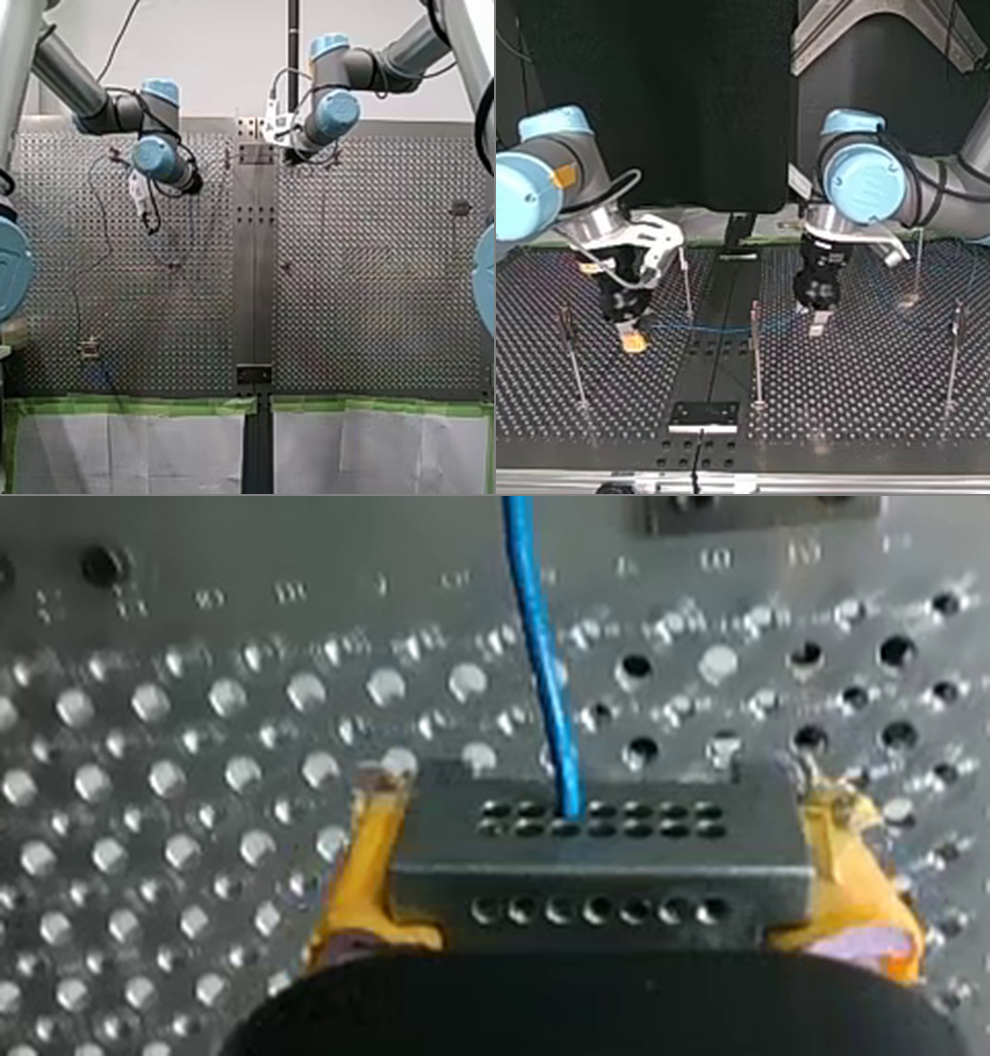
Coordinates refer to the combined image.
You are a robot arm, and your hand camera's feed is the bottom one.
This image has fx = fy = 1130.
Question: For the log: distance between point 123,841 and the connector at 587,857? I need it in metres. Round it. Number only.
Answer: 0.21

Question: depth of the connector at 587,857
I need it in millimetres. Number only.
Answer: 124

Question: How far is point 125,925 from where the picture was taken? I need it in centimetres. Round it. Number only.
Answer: 31

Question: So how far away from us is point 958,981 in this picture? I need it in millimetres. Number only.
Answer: 273

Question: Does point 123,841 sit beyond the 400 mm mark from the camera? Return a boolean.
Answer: False

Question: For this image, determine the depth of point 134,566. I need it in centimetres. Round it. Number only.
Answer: 28

